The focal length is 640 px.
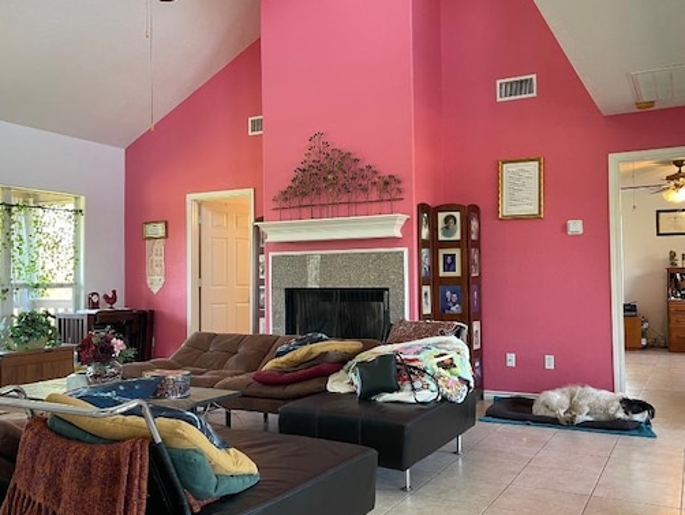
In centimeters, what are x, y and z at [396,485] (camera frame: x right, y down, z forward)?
(29, 122, 346)

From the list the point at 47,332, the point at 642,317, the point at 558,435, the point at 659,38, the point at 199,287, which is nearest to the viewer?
the point at 659,38

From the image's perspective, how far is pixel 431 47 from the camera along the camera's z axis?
19.5ft

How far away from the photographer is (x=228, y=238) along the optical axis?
8.03m

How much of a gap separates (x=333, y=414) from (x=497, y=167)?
10.8ft

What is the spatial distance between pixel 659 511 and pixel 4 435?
2.86 m

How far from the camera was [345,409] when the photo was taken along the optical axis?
3.47 m

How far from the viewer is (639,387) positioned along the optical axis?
6.30 meters

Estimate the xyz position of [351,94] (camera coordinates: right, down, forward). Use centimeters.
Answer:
(8, -146, 579)

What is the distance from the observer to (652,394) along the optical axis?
235 inches

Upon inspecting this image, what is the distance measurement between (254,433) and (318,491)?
2.12 ft

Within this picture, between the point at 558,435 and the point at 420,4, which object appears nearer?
the point at 558,435

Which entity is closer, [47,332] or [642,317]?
[47,332]

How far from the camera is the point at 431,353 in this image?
150 inches

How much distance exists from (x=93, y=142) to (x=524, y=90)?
493 cm

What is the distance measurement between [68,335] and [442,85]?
15.6 feet

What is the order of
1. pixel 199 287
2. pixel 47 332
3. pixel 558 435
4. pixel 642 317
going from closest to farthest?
pixel 558 435 → pixel 47 332 → pixel 199 287 → pixel 642 317

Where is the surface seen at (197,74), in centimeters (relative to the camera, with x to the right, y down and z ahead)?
(-166, -208, 730)

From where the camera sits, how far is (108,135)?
7.59 metres

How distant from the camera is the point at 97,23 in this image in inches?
234

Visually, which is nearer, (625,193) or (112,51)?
(112,51)

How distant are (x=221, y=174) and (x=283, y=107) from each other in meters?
1.52

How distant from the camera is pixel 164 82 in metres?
7.15
